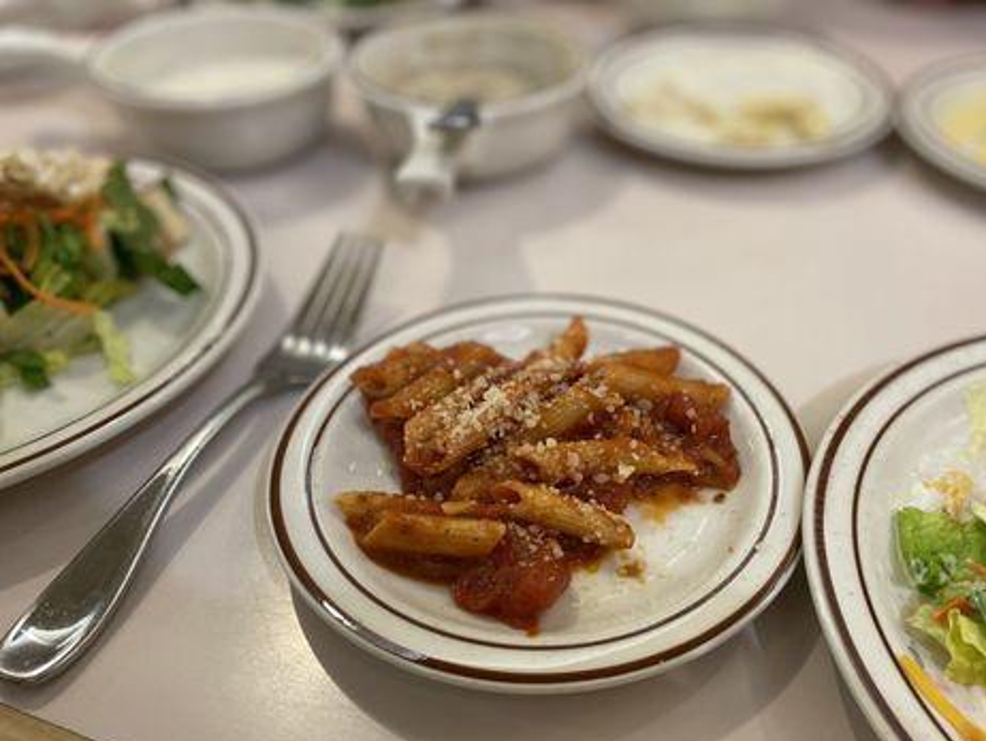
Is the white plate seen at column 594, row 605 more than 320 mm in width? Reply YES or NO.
NO.
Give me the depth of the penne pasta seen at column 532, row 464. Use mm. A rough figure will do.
438 mm from the camera.
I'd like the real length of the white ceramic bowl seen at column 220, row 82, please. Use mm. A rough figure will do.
close to 116 mm
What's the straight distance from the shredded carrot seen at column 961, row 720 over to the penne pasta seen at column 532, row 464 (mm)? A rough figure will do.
Roughly 151 mm in a straight line.
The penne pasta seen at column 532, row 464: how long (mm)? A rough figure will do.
It's 128 mm long.
